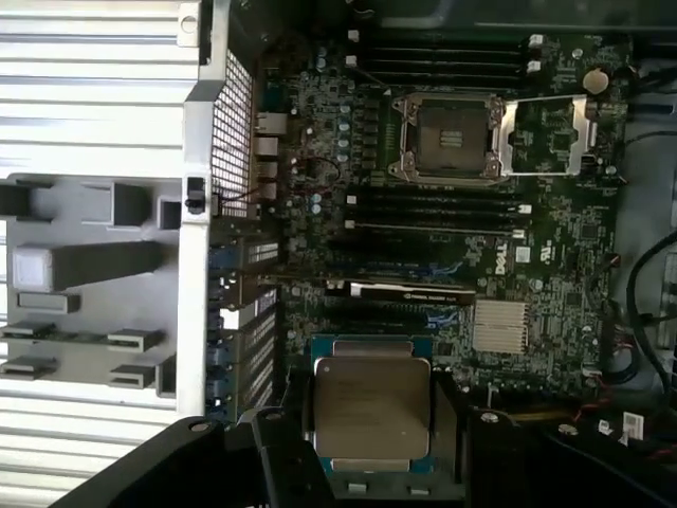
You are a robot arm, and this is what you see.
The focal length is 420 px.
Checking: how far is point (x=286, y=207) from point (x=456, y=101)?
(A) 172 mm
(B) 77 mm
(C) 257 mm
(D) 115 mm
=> (A) 172 mm
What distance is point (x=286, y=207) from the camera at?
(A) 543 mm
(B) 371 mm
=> (B) 371 mm
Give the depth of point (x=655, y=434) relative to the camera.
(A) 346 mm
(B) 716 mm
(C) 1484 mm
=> (A) 346 mm
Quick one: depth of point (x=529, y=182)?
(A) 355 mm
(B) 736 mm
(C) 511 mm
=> (A) 355 mm
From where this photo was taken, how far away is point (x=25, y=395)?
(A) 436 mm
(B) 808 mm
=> (A) 436 mm
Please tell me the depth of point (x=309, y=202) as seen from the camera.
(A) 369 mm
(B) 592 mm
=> (A) 369 mm
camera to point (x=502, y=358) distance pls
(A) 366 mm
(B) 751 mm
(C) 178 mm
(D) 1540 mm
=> (A) 366 mm
